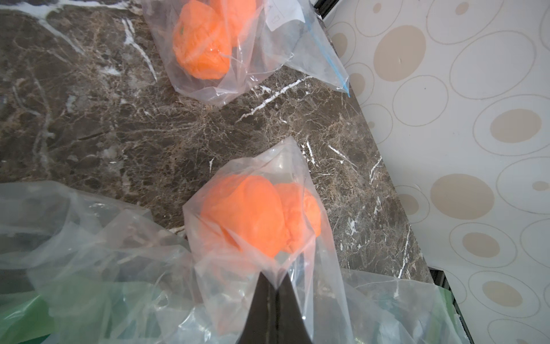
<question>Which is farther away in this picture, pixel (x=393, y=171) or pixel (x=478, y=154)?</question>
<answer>Pixel (x=393, y=171)</answer>
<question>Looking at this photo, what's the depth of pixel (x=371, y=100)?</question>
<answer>Approx. 0.514 m</answer>
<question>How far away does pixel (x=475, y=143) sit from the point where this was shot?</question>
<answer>Approx. 0.398 m</answer>
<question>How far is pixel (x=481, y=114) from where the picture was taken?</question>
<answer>Approx. 0.381 m</answer>
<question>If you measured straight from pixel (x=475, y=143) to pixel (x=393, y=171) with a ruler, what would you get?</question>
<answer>Approx. 0.166 m</answer>
